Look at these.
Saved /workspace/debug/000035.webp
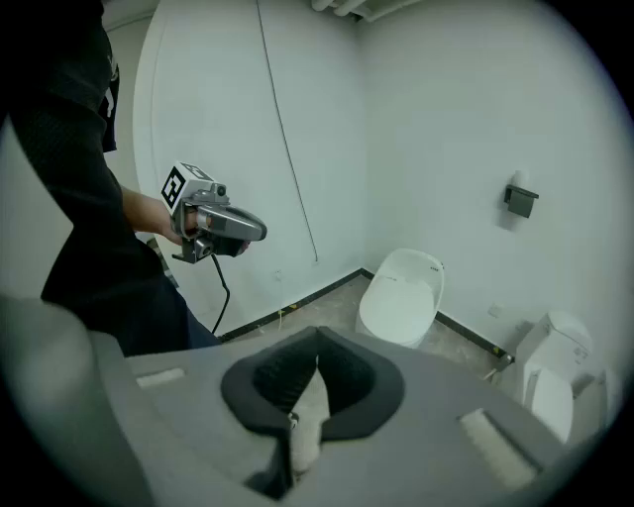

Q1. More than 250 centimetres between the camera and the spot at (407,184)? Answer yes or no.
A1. No

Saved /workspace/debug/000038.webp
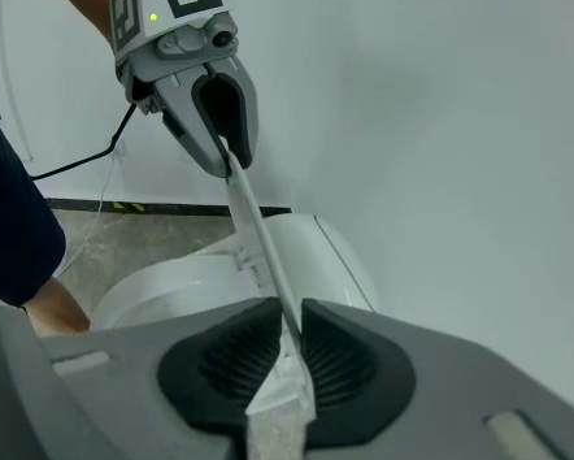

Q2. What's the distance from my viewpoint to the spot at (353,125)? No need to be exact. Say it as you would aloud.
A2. Sixty-nine centimetres

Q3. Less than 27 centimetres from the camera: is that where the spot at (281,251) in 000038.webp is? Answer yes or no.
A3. No

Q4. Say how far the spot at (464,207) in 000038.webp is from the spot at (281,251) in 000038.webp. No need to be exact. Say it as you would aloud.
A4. Forty-seven centimetres

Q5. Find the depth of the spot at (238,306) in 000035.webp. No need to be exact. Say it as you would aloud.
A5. One hundred centimetres

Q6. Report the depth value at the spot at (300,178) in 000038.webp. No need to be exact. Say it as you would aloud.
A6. One hundred nine centimetres

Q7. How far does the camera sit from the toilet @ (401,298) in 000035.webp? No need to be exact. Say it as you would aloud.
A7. Seventy-six centimetres

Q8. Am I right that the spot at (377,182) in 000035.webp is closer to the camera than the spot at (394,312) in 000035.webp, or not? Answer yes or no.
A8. No

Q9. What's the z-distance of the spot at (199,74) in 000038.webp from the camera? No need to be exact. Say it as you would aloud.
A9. Twelve centimetres

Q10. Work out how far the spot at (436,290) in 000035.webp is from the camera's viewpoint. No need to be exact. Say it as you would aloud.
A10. Seventy-four centimetres

